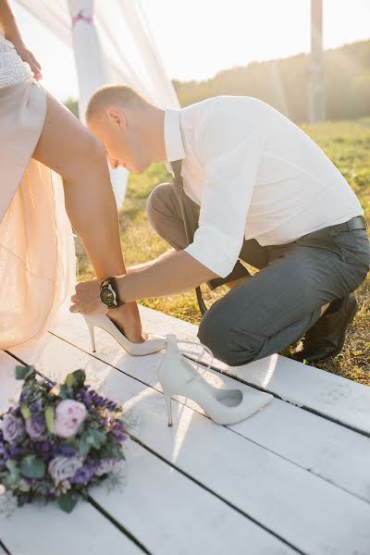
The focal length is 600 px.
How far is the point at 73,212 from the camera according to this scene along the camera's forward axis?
74.4 inches

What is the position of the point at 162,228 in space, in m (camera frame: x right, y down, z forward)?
(-0.09, -0.19, 2.30)

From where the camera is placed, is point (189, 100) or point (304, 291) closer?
point (304, 291)

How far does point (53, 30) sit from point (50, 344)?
8.33 feet

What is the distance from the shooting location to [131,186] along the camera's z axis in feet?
19.4

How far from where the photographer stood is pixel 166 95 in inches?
167

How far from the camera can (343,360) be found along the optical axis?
78.1 inches

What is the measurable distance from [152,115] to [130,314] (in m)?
0.64

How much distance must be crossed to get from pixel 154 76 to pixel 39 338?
2.56 m

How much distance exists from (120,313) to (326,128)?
8.19 meters

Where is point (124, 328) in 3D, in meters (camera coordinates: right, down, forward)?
(-0.20, 0.17, 1.98)

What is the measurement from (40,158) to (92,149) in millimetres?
168

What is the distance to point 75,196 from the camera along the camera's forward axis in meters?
1.88

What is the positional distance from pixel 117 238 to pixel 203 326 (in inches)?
15.8

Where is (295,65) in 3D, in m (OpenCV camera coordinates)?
(2.23, -4.28, 12.07)

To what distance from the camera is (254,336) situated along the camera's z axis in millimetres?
1748

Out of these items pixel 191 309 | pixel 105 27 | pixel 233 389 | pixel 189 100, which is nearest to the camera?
pixel 233 389

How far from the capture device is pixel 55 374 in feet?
6.29

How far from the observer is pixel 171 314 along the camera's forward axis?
8.38 ft

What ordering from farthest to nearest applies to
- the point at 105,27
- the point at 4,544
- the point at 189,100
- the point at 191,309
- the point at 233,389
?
the point at 189,100 > the point at 105,27 > the point at 191,309 > the point at 233,389 > the point at 4,544

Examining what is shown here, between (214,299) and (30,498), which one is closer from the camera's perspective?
(30,498)

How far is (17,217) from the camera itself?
82.9 inches

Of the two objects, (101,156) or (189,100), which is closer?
(101,156)
